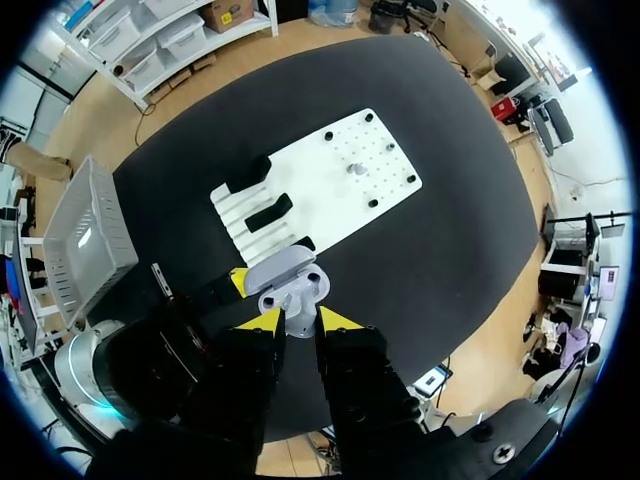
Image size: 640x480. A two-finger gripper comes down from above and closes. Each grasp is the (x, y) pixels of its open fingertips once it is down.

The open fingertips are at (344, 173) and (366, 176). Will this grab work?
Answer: Yes

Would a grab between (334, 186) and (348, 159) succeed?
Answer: No

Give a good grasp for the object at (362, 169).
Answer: [[336, 181], [374, 166]]

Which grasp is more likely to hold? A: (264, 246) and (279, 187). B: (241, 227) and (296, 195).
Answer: B

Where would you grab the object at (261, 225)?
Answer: [[242, 224], [298, 205]]

